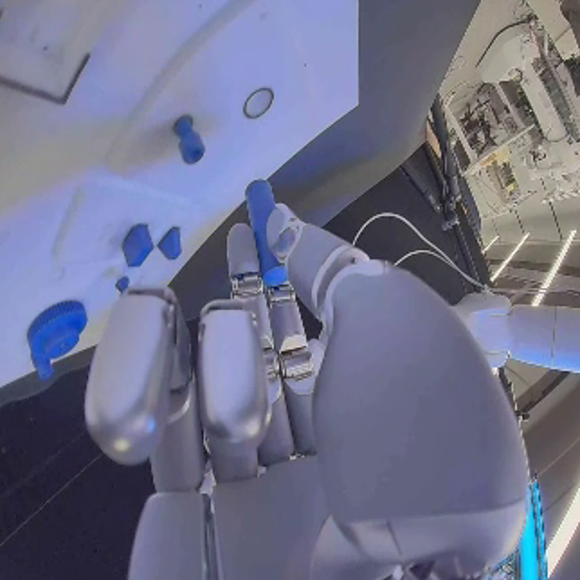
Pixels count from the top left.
- the short upright blue peg at pixel 188,139 depth (from camera): 11.9 cm
- point 406,254 minus point 382,125 depth: 30.5 cm
- distance from camera to point 148,274: 24.5 cm
